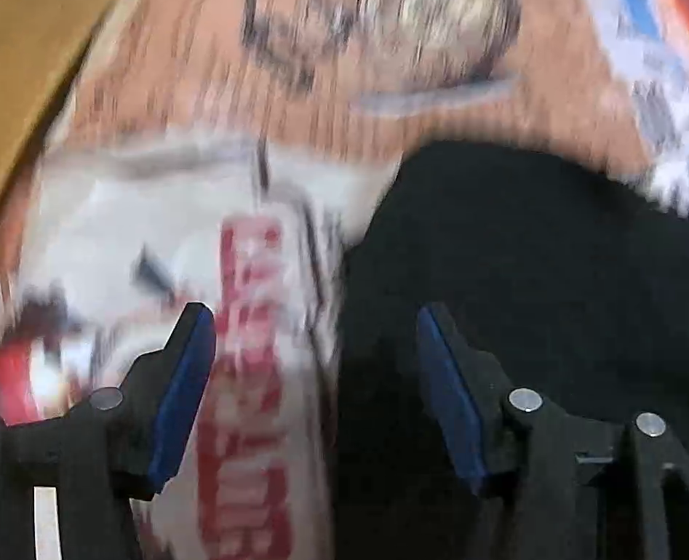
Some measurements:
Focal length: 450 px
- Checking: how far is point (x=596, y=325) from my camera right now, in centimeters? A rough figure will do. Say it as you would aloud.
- seventeen centimetres
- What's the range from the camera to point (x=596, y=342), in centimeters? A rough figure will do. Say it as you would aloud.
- seventeen centimetres
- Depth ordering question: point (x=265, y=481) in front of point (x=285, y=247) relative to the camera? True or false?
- true
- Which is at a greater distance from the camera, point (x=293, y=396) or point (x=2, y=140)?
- point (x=2, y=140)
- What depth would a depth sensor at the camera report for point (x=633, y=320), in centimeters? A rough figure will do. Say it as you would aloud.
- seventeen centimetres
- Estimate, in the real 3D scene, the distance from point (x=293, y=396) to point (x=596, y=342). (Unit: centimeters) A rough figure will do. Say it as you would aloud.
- thirteen centimetres
